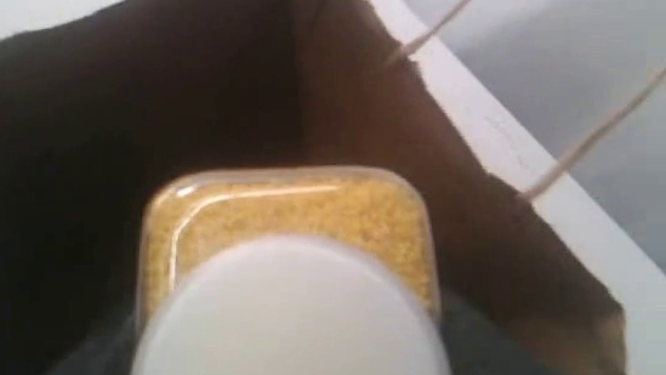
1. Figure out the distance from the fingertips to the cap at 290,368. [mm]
~49 mm
